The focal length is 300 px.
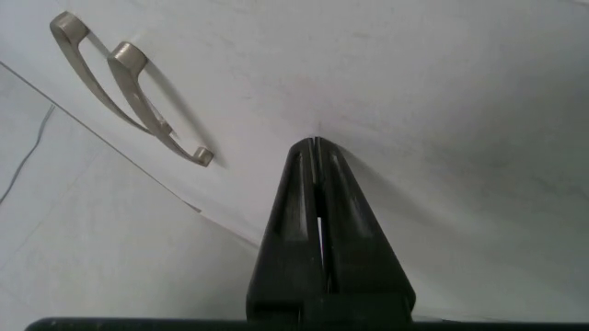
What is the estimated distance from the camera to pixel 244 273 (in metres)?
0.77

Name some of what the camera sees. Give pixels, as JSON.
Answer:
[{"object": "handles", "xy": [138, 101]}]
